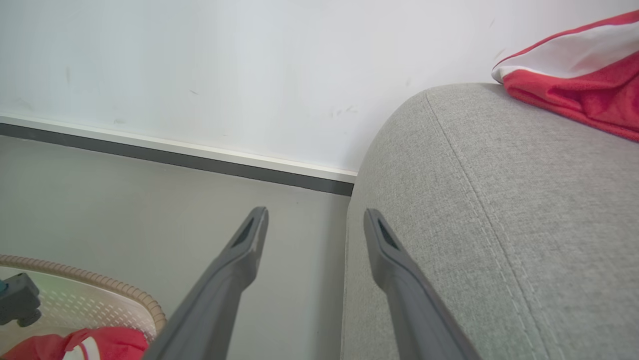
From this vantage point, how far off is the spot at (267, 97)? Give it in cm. 45.6cm
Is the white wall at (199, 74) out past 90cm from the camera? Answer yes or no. no
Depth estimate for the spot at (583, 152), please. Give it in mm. 148mm
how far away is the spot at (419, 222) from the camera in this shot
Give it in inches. 6.4in
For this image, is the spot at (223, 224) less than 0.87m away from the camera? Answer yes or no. yes
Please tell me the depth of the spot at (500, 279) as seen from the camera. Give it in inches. 4.3in
